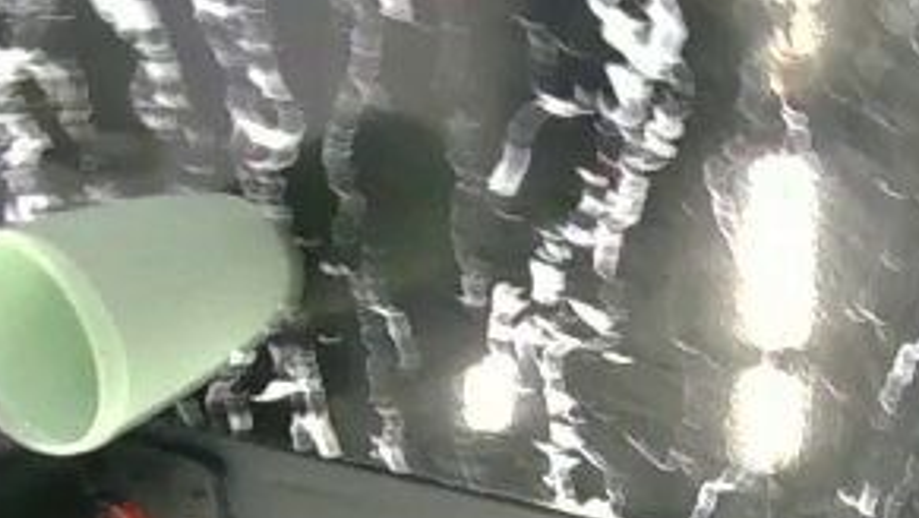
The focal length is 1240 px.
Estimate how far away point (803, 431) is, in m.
0.40
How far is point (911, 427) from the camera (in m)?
0.38
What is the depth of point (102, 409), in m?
0.39
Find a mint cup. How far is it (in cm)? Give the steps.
Position in the image: (86, 320)
Opposite edges: (96, 207), (145, 419)
Span in the image = √((145 - 96)² + (419 - 207)²) = 218 px
True span ≈ 7.2 cm
Distance = focal length · true span / span in the image = 1240 · 7.2 / 218 = 41.0 cm
